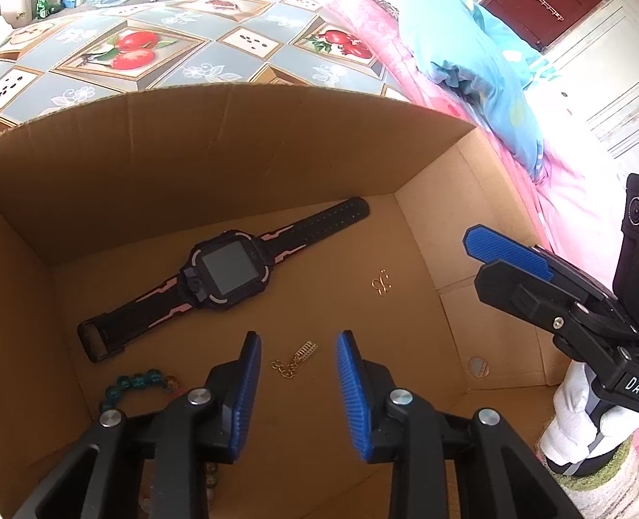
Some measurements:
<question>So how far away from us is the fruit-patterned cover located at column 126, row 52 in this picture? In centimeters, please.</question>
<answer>20</answer>
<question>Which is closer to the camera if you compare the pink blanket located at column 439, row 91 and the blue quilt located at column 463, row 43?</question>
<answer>blue quilt</answer>
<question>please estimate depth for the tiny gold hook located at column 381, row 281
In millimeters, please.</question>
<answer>233</answer>
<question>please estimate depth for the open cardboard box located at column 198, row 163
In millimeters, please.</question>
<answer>124</answer>
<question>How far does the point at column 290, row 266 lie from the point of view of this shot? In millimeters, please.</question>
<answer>200</answer>
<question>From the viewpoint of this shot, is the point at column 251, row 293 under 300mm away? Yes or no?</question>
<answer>yes</answer>
